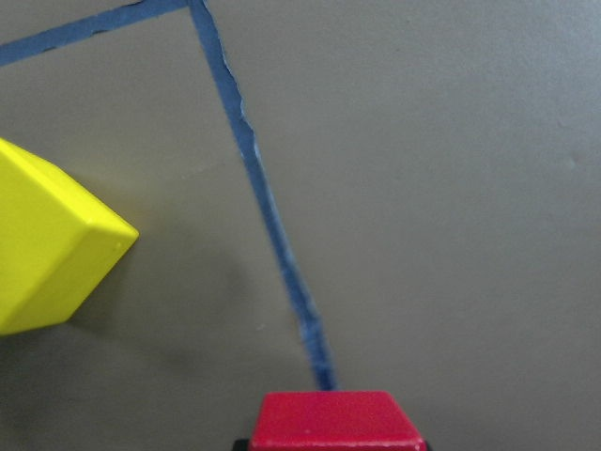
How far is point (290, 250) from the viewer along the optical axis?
0.641 feet

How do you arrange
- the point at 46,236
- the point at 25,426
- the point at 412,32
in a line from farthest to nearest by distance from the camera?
the point at 412,32 → the point at 25,426 → the point at 46,236

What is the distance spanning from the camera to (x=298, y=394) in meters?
0.163

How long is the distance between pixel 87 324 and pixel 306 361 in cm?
9.6

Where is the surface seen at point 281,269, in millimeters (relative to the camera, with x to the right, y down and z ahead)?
(-9, 18, 194)

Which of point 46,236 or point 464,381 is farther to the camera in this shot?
point 464,381

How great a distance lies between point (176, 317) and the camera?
0.625 feet

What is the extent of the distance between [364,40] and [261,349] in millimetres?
150

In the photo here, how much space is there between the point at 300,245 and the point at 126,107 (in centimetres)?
10.1

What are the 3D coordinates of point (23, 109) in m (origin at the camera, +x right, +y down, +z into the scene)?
(-0.125, -0.054, 0.197)

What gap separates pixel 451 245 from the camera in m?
0.199

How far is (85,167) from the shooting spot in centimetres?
19.5

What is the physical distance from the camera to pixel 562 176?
0.670 ft

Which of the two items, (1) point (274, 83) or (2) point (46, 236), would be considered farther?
(1) point (274, 83)

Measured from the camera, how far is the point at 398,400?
0.627 feet

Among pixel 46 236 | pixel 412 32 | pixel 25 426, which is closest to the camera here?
pixel 46 236

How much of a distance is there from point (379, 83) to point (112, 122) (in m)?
0.124

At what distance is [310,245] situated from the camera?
196mm

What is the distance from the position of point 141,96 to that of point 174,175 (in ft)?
0.131

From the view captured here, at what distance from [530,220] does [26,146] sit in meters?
0.231

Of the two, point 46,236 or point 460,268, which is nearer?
point 46,236

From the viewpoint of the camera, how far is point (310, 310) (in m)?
0.193

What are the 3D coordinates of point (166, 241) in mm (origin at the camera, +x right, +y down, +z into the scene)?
(-59, 6, 193)
